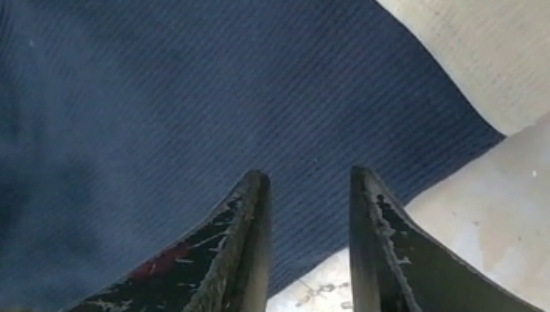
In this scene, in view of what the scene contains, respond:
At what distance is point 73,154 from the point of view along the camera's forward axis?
0.240 metres

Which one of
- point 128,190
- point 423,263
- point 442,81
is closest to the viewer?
point 423,263

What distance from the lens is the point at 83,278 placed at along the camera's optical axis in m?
0.263

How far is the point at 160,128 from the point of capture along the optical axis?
0.707 ft

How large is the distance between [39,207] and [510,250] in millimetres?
169

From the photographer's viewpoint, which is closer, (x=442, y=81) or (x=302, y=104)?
(x=442, y=81)

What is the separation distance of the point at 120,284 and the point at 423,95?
0.103 m

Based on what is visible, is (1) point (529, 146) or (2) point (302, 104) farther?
(2) point (302, 104)

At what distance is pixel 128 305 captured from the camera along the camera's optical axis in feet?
0.259

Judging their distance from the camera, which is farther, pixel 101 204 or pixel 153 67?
pixel 101 204

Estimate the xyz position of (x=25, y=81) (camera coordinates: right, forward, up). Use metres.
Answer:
(-0.085, 0.236, 0.026)

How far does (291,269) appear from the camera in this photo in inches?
8.44

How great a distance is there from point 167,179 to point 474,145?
0.104 m

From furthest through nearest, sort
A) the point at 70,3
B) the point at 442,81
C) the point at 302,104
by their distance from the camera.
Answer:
the point at 70,3, the point at 302,104, the point at 442,81

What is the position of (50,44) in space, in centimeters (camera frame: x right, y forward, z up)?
(-7.2, 22.1, 3.6)

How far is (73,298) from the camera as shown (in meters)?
0.269

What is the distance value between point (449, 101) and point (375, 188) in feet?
0.158

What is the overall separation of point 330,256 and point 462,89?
0.251 ft

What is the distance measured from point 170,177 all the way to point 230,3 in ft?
0.217

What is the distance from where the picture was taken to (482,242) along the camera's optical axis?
7.23 inches

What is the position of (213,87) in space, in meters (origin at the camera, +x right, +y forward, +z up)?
(-0.018, 0.200, 0.020)

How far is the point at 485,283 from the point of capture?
86 millimetres

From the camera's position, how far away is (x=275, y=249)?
21.2cm
